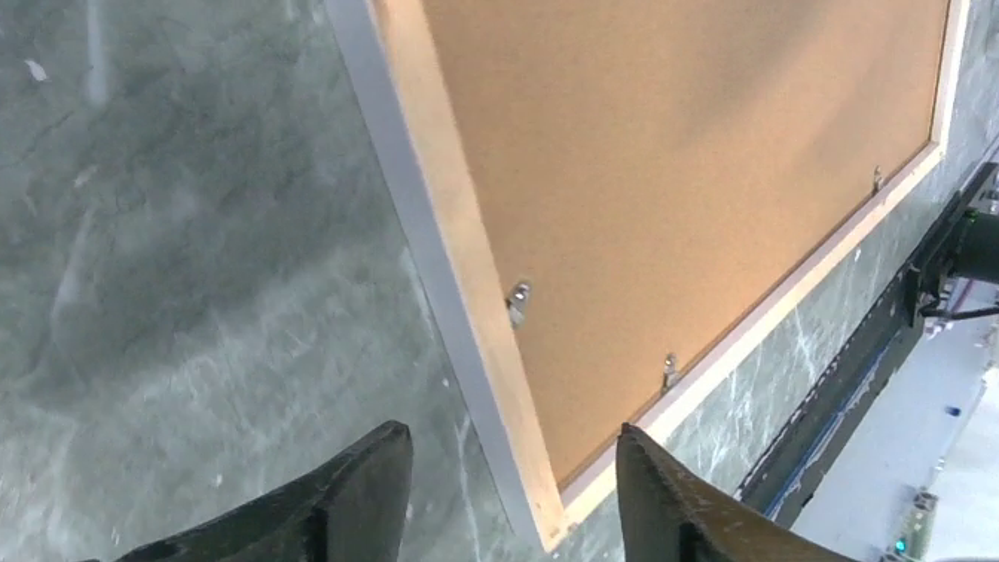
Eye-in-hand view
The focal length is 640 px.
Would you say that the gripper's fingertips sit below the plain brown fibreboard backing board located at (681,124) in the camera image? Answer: yes
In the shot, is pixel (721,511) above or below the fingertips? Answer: below
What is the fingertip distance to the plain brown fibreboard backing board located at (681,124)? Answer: 16.9 cm
